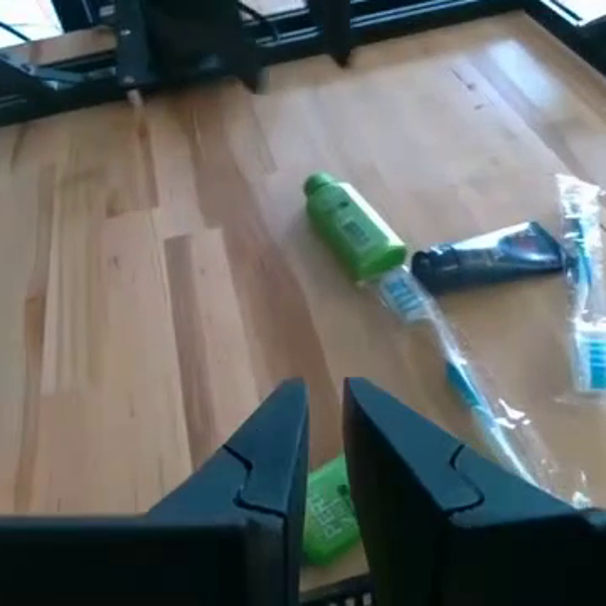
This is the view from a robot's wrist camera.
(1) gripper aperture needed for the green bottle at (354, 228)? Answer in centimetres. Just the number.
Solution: 3.9
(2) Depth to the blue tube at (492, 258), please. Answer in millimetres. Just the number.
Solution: 339
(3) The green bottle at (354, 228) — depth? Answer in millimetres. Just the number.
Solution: 359
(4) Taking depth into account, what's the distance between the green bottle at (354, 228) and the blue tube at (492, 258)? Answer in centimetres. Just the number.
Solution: 8.9
